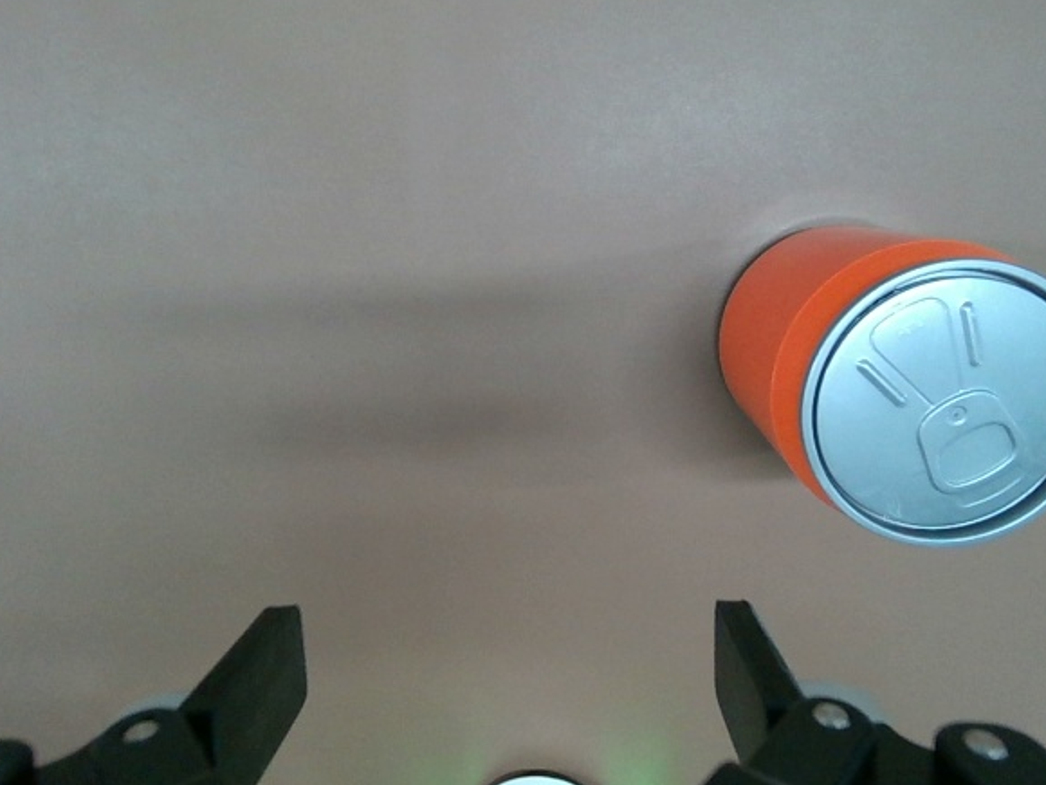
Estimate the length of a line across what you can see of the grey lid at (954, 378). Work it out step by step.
Physical size ≈ 16.2 cm
Edges: (954, 262), (954, 542)
Apparent size = 542 − 262 = 280 px
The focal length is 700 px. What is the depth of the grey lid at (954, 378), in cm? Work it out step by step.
Distance = focal length × physical size / apparent size = 700 × 16.2 / 280 = 40.5 cm
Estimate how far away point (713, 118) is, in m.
0.545
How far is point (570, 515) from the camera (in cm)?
62.8
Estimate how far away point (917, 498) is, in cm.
39.6
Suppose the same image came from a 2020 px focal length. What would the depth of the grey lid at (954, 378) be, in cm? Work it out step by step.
Distance = focal length × physical size / apparent size = 2020 × 16.2 / 280 = 116.9 cm
